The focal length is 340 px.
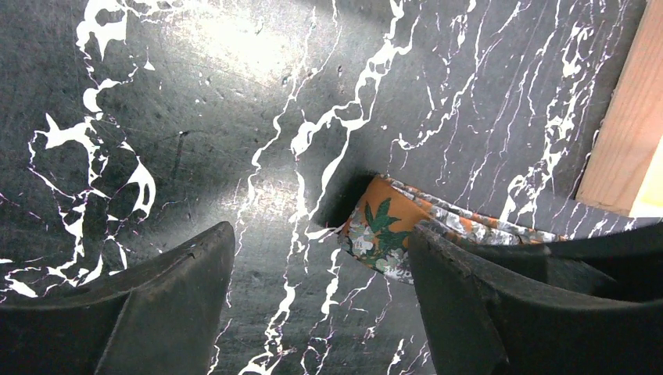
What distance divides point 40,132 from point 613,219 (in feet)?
1.845

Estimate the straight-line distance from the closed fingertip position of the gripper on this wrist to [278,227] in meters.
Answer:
0.064

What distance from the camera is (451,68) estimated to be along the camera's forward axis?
0.760 feet

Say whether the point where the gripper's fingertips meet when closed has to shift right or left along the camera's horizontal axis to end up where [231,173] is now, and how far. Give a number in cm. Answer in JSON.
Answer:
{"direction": "left", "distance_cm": 4.9}

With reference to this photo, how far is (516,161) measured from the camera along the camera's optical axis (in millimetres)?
295

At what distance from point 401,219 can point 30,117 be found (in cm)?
17.9

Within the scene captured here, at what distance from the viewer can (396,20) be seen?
201 mm

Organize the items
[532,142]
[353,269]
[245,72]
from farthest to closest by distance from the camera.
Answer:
[532,142] → [353,269] → [245,72]

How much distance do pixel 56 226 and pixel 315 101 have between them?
0.466ft

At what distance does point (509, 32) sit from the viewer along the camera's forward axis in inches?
9.67

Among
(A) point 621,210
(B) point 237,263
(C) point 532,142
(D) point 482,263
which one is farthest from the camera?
(A) point 621,210

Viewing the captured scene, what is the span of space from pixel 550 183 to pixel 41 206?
39.5 cm

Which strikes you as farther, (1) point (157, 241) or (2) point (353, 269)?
(2) point (353, 269)

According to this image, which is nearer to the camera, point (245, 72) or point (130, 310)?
point (130, 310)

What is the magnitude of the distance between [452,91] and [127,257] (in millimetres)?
228

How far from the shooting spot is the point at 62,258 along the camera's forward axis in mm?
160

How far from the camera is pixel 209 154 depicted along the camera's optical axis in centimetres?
17.6

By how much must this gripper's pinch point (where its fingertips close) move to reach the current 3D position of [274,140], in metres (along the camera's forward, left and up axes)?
(0.040, 0.026, 0.046)

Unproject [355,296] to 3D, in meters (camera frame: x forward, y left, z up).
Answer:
(0.255, -0.023, -0.080)

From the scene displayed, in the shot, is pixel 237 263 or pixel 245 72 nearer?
pixel 245 72

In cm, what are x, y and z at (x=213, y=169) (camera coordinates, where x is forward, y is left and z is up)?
(17.9, 6.0, 1.1)

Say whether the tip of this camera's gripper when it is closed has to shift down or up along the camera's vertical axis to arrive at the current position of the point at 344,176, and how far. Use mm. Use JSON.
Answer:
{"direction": "up", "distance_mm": 27}

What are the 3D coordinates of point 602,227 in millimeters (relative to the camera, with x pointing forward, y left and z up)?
(415, -344, -46)

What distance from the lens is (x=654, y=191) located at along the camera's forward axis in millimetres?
379

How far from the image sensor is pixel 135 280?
8.2 cm

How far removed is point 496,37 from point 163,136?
0.761ft

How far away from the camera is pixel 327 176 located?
21.2 centimetres
